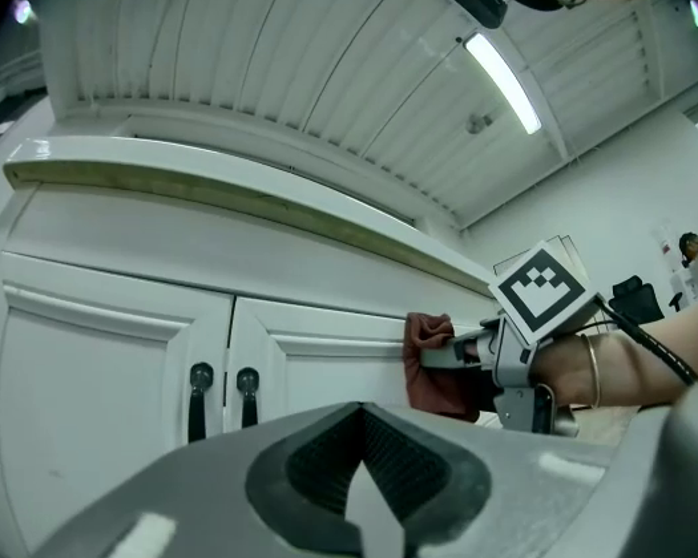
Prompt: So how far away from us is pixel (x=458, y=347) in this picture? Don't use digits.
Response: eighteen centimetres

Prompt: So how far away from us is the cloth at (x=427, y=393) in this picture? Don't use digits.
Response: twenty centimetres

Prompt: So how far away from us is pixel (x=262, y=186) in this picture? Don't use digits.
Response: nineteen centimetres

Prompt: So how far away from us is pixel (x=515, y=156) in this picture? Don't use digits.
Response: one hundred ninety-one centimetres

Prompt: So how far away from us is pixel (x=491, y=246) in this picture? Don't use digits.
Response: two hundred fifty-one centimetres

